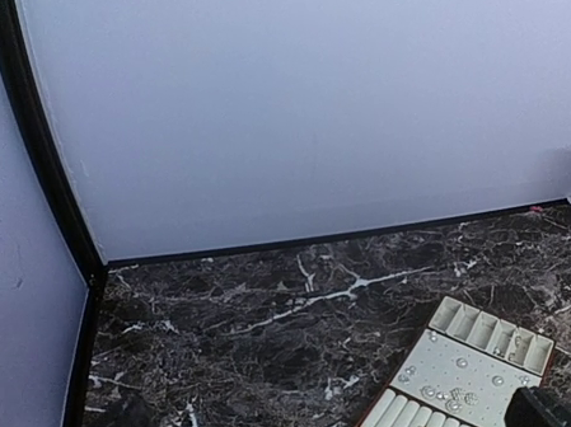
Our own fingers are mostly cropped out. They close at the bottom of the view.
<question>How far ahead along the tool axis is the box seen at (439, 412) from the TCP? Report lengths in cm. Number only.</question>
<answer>20.3</answer>
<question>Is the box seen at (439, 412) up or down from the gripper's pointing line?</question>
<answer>down</answer>
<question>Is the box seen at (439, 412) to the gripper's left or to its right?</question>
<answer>right</answer>
